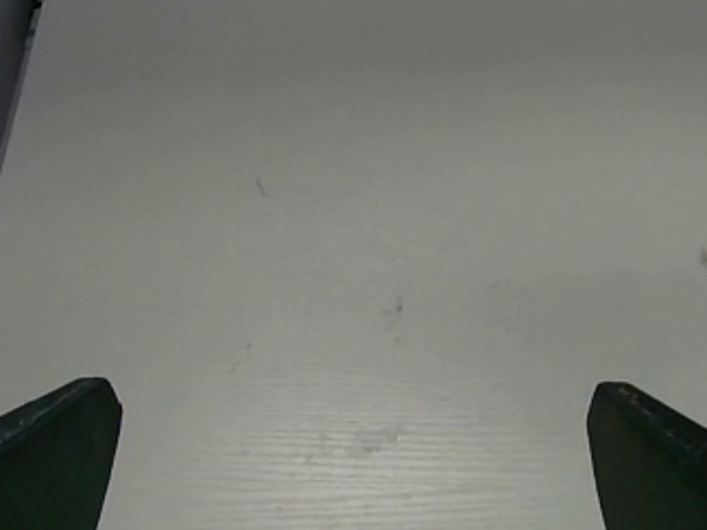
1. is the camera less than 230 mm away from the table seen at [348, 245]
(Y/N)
N
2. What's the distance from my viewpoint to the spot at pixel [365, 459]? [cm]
48.4 cm
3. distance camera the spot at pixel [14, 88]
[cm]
72.8 cm
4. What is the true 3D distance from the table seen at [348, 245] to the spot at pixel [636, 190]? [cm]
18.8 cm
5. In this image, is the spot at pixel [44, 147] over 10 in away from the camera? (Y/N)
Y
